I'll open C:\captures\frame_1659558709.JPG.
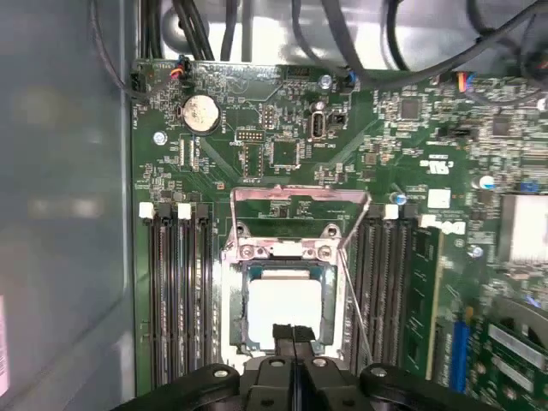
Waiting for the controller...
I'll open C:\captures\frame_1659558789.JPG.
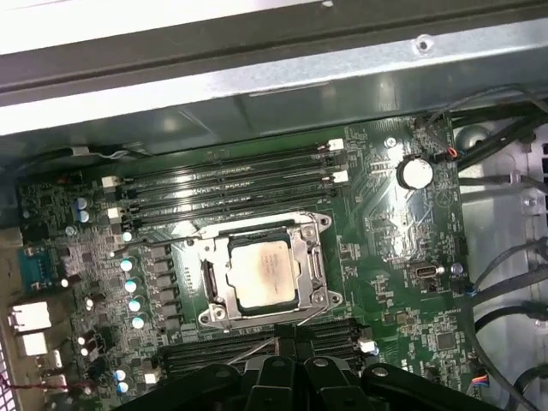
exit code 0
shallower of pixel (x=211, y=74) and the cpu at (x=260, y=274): pixel (x=211, y=74)
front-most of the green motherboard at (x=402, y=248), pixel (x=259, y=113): pixel (x=259, y=113)
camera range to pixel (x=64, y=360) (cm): 23.6
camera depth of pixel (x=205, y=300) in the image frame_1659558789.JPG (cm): 24.4
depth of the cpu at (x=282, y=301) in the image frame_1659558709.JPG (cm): 20.3
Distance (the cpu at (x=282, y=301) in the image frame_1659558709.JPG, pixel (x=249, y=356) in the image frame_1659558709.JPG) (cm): 4.3
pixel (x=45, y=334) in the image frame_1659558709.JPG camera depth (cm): 12.3
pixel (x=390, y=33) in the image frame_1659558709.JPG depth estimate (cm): 20.5
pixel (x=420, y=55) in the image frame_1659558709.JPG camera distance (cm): 21.3
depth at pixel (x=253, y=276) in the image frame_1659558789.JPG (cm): 23.5
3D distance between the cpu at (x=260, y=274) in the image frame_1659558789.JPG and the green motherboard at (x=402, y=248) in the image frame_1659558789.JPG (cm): 10.3
